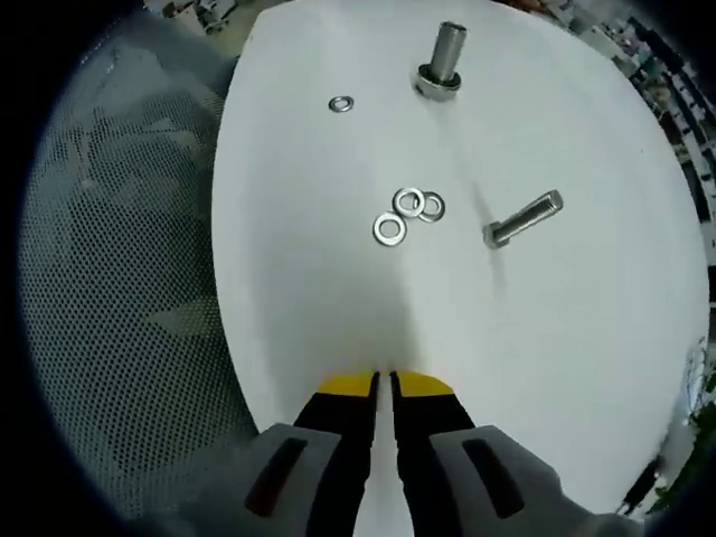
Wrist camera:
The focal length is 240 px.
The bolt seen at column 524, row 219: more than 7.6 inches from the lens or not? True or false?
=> false
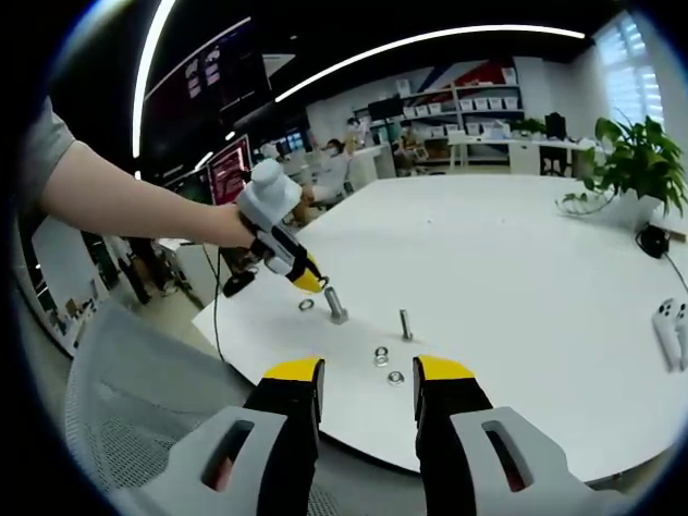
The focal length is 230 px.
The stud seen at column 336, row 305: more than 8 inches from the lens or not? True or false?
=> true
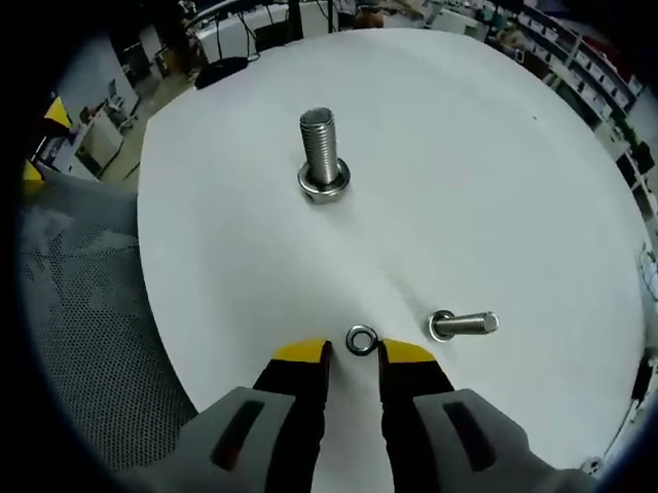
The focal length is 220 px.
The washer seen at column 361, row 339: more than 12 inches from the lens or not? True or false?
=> false
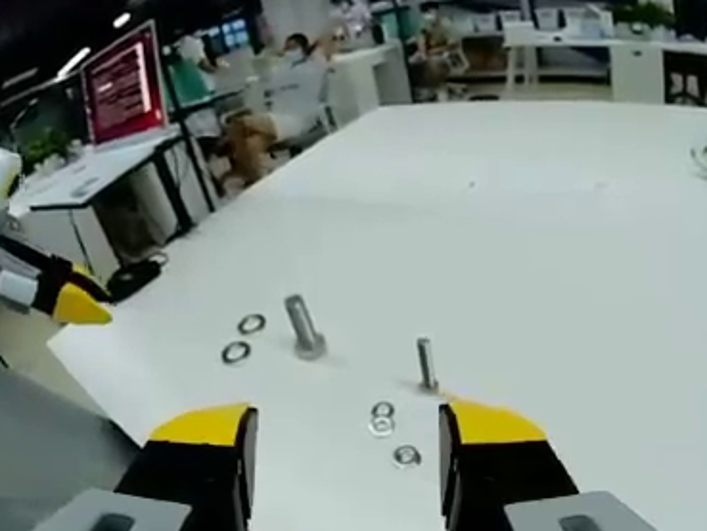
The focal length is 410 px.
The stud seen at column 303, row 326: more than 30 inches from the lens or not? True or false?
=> false
